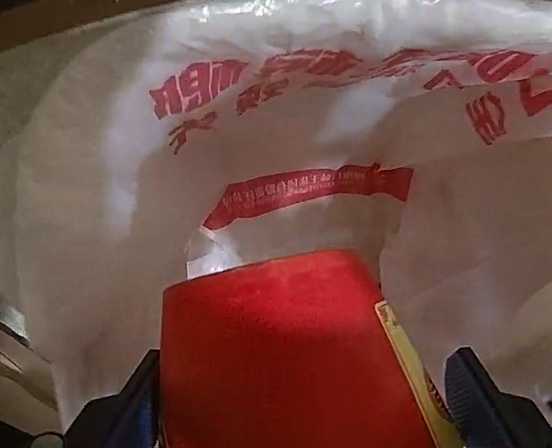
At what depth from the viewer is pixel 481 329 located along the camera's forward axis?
9.11 inches

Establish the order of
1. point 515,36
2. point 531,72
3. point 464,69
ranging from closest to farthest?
point 515,36 → point 531,72 → point 464,69

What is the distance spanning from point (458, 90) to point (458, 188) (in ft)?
0.218

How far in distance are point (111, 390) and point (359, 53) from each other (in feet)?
0.416

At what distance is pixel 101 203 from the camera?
0.390 feet

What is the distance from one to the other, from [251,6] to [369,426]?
9.9cm

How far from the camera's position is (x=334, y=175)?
1.088ft

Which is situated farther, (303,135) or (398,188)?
(398,188)

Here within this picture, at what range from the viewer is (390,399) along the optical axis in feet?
0.282

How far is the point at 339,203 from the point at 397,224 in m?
0.050

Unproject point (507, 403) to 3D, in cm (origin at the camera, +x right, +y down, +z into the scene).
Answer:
(4.9, 3.9, 8.2)

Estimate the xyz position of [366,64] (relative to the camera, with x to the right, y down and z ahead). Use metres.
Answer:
(0.031, -0.056, 0.149)

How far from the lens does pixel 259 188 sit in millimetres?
311

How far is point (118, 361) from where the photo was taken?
0.123 m

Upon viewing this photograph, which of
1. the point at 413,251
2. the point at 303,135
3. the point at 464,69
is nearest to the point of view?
the point at 464,69

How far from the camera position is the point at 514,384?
0.122 meters

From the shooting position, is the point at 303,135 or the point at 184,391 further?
the point at 303,135

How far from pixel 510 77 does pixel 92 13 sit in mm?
179

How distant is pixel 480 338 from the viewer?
231 millimetres

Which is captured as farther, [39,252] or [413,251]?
[413,251]

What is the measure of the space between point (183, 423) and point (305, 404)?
28 millimetres

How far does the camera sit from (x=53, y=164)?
0.098m

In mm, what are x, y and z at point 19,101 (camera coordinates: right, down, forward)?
(-191, -91, 284)
